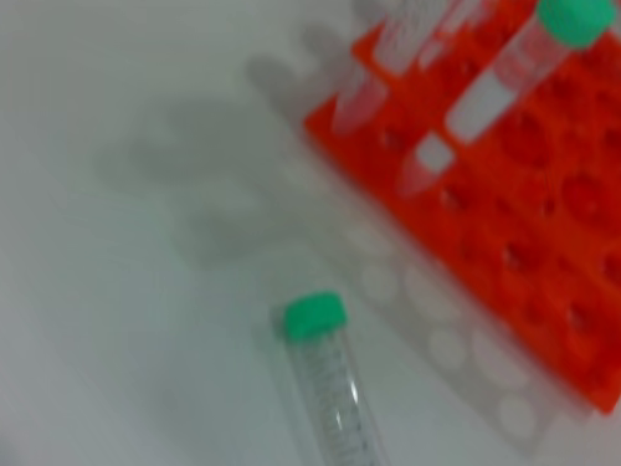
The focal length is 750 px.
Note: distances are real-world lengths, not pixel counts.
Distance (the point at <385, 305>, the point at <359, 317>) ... 13 millimetres
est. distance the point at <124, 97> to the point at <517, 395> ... 187 millimetres
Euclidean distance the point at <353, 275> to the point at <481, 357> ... 60 millimetres
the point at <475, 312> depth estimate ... 304 millimetres
